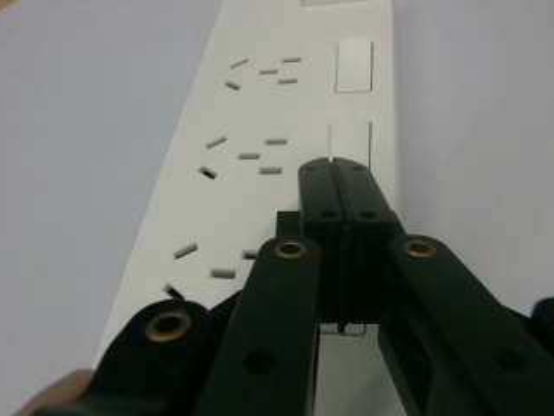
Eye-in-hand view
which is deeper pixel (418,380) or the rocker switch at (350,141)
the rocker switch at (350,141)
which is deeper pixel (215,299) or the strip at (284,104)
the strip at (284,104)
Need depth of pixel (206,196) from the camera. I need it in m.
0.129 m
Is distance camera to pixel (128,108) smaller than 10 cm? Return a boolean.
false
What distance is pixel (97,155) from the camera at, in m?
0.190 m
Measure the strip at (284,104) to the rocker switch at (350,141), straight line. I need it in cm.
3.2 cm
